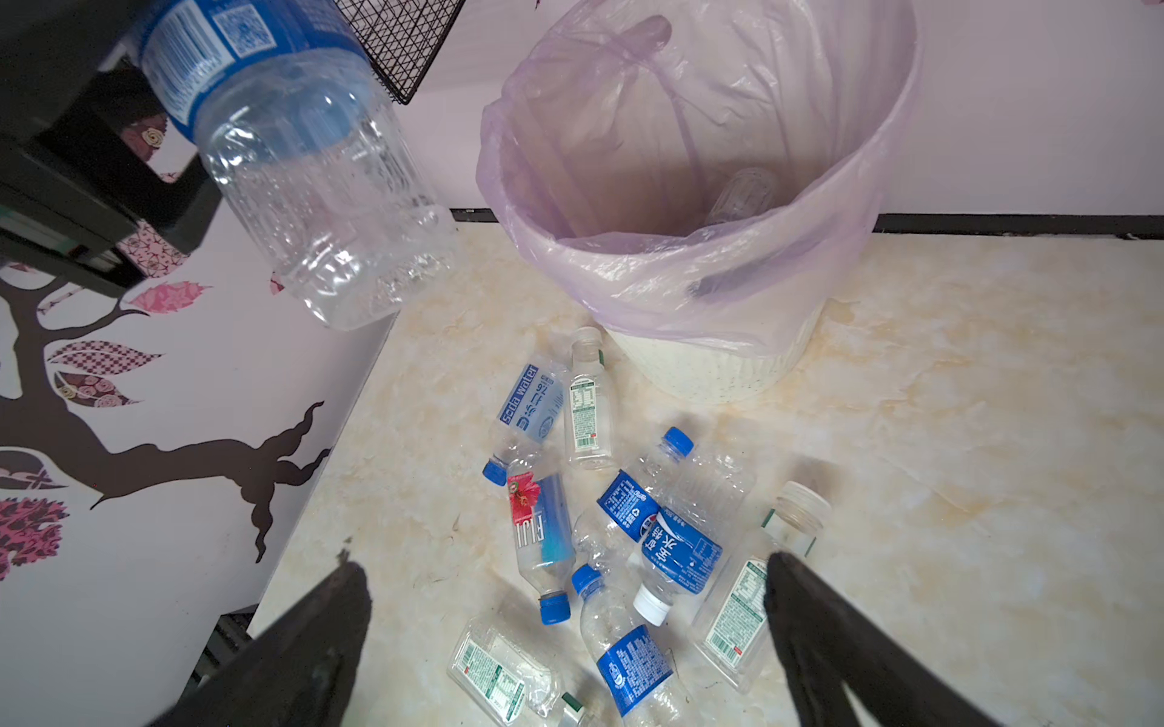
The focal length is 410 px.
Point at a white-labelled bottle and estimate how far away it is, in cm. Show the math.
Location: (588, 392)
Opposite edges: (586, 326), (590, 469)
Span in pixels = sqrt((590 - 586)**2 + (469 - 326)**2) = 143 px
Physical span ~ 16.8 cm
Distance = focal length * physical span / span in pixels = 410 * 16.8 / 143 = 48.2 cm
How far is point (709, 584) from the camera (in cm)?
39.8
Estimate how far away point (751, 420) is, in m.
0.443
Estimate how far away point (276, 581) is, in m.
0.615
